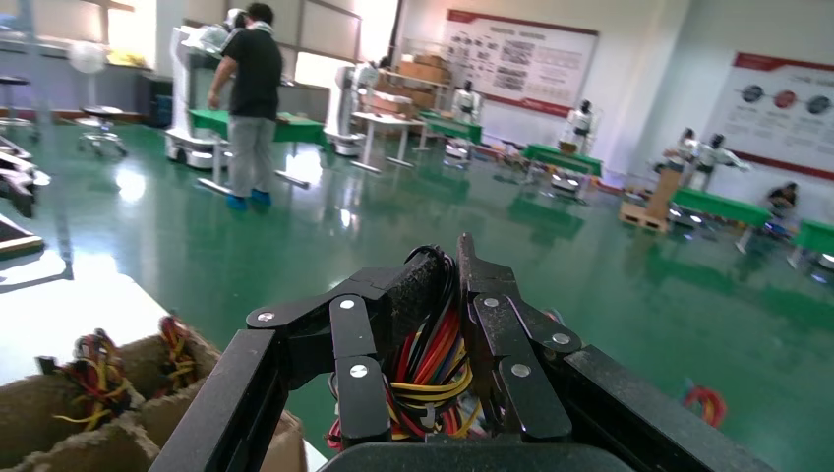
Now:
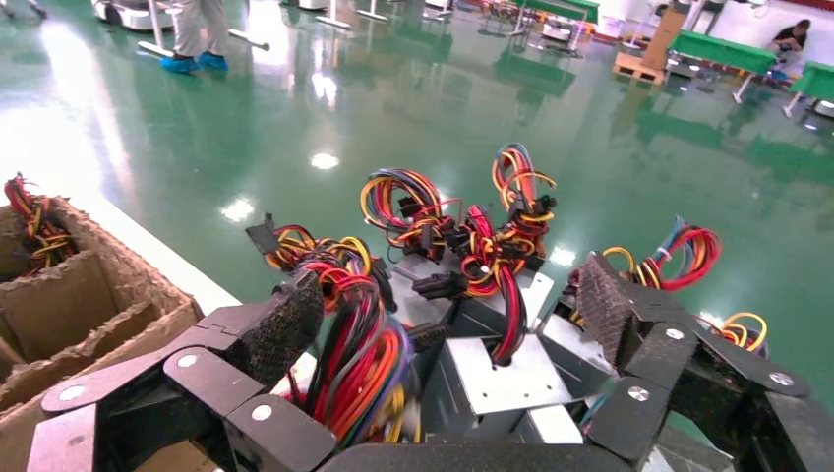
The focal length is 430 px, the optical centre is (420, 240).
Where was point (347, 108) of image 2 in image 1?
[371, 241]
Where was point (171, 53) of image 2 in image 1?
[225, 189]
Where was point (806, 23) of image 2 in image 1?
[793, 185]
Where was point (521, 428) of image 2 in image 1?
out of view
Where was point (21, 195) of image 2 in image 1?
[172, 328]
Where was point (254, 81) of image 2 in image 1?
[291, 215]
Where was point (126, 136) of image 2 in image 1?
[176, 258]
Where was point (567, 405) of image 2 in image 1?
out of view
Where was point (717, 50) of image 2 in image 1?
[714, 205]
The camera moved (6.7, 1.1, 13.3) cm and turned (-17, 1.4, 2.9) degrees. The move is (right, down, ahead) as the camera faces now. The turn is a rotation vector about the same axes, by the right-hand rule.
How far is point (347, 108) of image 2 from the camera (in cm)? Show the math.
In image 1: (371, 241)
Lens distortion: small
With the camera's turn undone = (371, 241) rotated by (17, -1.4, -2.9) degrees = (355, 112)
Parallax in x = 355 − 347 = 8 px, too small to triangulate
Estimated depth ≈ 309.7 cm
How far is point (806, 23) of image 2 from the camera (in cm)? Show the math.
In image 1: (793, 185)
Lens distortion: small
With the camera's turn undone = (793, 185) rotated by (17, -1.4, -2.9) degrees = (802, 28)
Parallax in y = 28 − 23 = 5 px, too small to triangulate
Estimated depth ≈ 523.5 cm
